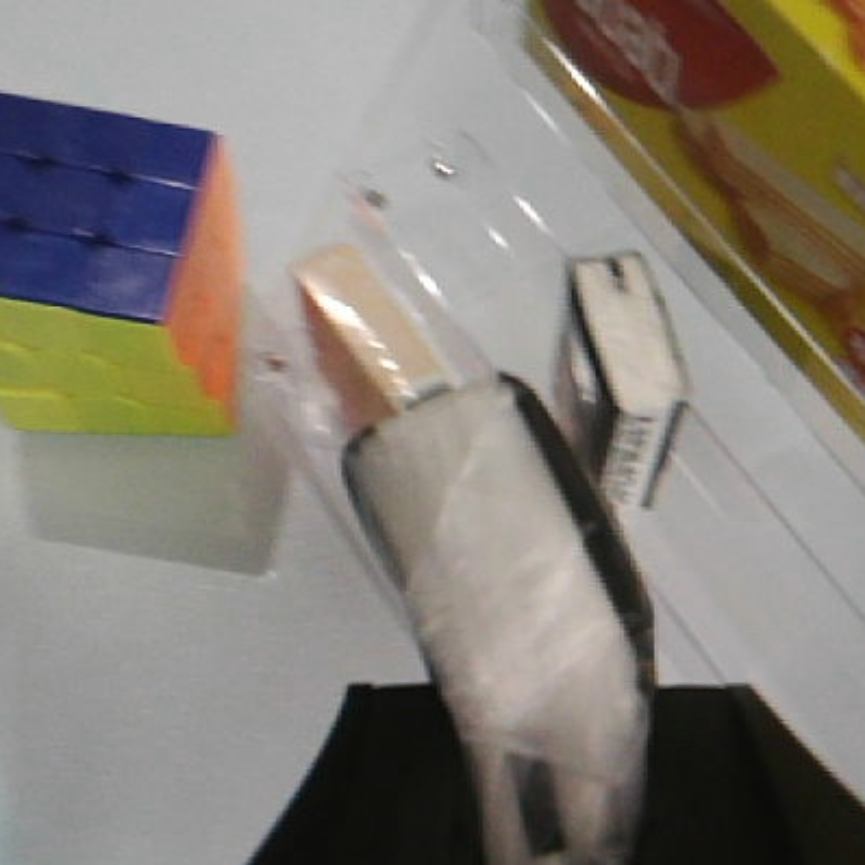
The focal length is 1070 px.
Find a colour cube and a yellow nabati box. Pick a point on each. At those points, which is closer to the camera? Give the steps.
Colour cube: pixel (74, 266), depth ≈ 37.0 cm
Yellow nabati box: pixel (829, 135), depth ≈ 26.3 cm
Compare the depths: 26.3 < 37.0
Closer to the camera: yellow nabati box
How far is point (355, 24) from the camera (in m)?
0.561
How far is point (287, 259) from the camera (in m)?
0.486
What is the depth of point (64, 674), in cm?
40.1
